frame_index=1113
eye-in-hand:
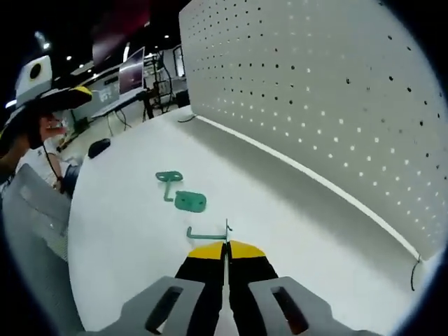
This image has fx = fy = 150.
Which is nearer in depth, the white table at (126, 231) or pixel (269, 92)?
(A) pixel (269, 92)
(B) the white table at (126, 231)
(B) the white table at (126, 231)
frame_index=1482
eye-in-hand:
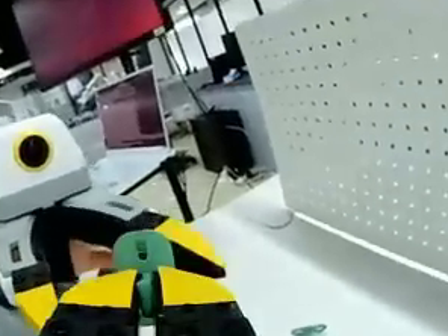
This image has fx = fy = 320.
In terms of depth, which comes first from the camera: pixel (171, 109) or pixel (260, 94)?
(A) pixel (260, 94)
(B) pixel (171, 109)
(A) pixel (260, 94)
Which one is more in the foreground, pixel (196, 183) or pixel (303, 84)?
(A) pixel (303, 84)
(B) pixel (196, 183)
(A) pixel (303, 84)
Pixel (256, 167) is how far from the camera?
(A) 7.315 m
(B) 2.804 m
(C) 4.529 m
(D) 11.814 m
(B) 2.804 m
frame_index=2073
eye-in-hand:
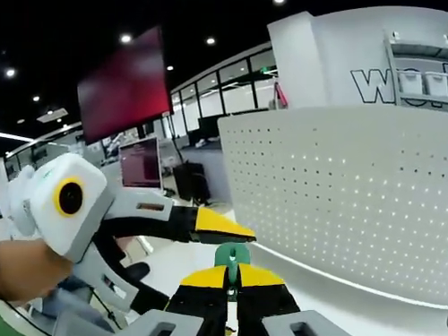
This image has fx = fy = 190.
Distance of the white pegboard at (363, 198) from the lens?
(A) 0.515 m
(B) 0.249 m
(B) 0.249 m
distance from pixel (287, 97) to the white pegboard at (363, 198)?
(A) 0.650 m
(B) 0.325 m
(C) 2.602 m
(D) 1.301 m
(C) 2.602 m
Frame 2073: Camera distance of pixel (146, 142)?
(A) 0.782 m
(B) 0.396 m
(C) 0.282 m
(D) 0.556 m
(A) 0.782 m
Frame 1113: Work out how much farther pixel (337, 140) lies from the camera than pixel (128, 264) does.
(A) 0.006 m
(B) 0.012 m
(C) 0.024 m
(C) 0.024 m
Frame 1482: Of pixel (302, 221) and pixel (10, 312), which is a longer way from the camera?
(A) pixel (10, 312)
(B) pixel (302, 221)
(B) pixel (302, 221)
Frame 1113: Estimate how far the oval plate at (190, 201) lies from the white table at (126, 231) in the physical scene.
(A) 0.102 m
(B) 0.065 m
(A) 0.102 m
